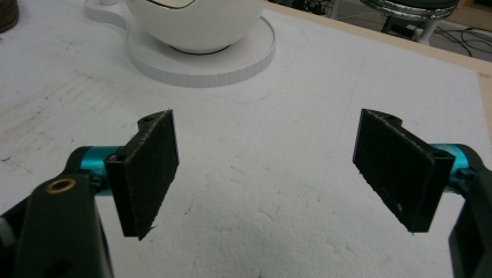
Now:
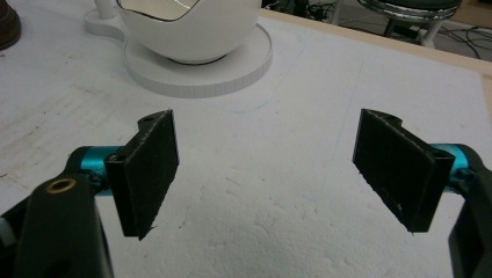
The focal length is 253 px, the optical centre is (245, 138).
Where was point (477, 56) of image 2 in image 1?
[471, 56]
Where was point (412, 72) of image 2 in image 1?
[412, 68]
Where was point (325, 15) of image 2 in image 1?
[323, 11]
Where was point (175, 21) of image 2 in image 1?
[182, 8]
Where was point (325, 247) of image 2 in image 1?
[327, 234]
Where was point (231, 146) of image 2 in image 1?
[235, 136]
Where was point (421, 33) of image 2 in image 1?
[418, 31]
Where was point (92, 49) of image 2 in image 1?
[93, 35]
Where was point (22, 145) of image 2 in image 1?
[24, 130]
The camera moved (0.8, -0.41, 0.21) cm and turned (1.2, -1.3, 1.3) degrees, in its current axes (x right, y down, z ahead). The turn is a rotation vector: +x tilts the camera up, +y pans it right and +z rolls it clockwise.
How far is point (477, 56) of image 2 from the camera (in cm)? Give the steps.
Match in image 1: (471, 56)
Lens distortion: small
Without the rotation = (471, 56) rotated by (-1.2, 1.3, -1.3) degrees = (478, 55)
Disparity in x = 478 - 477 = 1 px, too small to triangulate
Depth ≈ 155.9 cm
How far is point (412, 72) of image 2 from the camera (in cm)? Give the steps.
Match in image 1: (412, 68)
Lens distortion: small
Without the rotation = (412, 68) rotated by (-1.2, 1.3, -1.3) degrees = (418, 69)
Disparity in x = 418 - 412 = 6 px, too small to triangulate
Depth ≈ 28.4 cm
